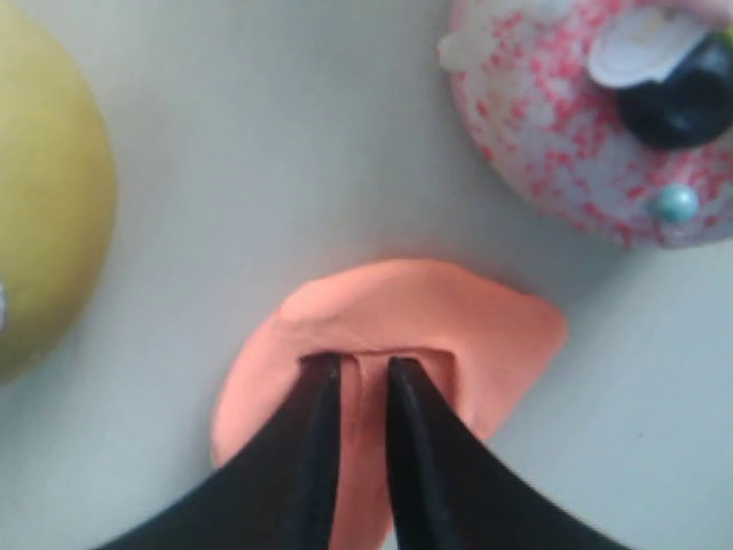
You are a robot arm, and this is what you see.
Question: 5 cm: is point [550, 270] farther than that from the camera? Return a boolean.
Answer: True

Question: Now find how far point [300, 469] is from point [550, 270]. (Unit: centimetres)
Answer: 7.6 cm

Question: Which has the larger depth value, point [300, 469] or point [144, 331]?
Answer: Point [144, 331]

Question: I'd like to know the distance between point [529, 300] and point [590, 114]. (Unit: centimetres)
Answer: 5.6 cm

Question: Point [529, 300] is how far from the camera in centimetres?
Answer: 12.5 cm

